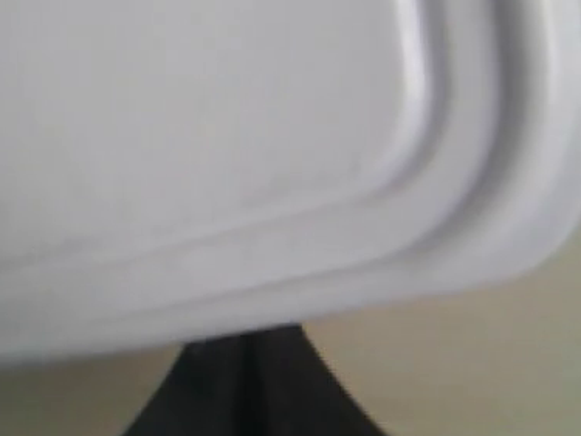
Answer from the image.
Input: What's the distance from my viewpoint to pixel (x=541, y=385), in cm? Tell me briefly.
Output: Pixel (x=541, y=385) is at a depth of 15.8 centimetres.
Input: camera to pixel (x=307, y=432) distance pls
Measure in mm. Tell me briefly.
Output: Measured from the camera, pixel (x=307, y=432) is 82 millimetres away.
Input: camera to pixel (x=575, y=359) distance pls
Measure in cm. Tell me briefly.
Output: From where the picture was taken, pixel (x=575, y=359) is about 15.5 centimetres away.
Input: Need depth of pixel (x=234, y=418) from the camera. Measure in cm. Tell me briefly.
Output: In this image, the depth of pixel (x=234, y=418) is roughly 8.8 centimetres.
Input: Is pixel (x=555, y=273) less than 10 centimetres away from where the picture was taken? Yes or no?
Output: no
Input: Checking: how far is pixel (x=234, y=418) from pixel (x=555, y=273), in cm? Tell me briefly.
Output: The straight-line distance between pixel (x=234, y=418) and pixel (x=555, y=273) is 8.5 centimetres.
